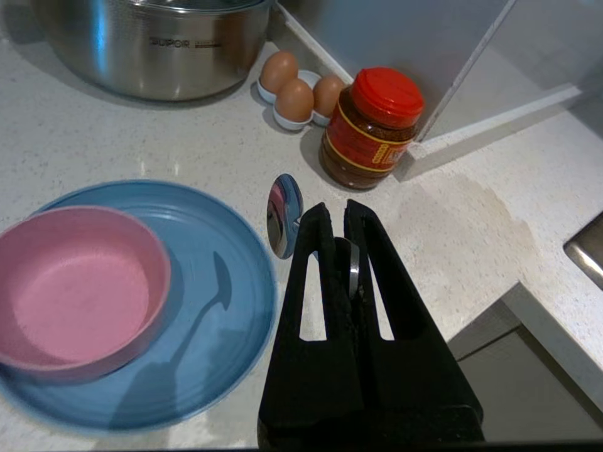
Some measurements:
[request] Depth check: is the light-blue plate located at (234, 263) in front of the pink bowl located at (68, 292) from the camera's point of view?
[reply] no
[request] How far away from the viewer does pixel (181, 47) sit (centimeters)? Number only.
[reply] 39.0
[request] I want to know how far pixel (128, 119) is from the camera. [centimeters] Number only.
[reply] 43.1
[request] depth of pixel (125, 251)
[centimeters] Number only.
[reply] 32.0
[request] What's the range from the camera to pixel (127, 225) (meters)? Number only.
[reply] 0.297
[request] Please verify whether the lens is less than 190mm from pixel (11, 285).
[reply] no
